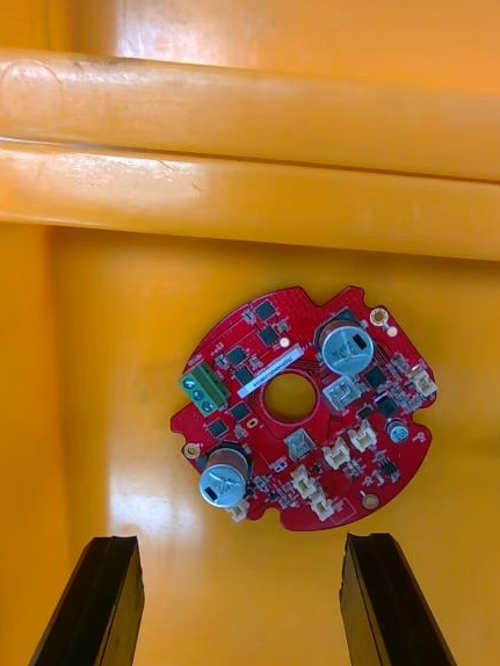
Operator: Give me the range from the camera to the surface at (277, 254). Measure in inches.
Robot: 6.2 inches
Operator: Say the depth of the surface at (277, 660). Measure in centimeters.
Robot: 21.6 centimeters
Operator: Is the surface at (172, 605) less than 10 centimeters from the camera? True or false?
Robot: false
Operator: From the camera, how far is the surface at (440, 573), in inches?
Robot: 7.9 inches
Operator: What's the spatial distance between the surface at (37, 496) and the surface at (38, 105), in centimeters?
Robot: 13.4 centimeters
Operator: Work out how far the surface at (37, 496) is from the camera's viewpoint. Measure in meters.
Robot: 0.163 meters
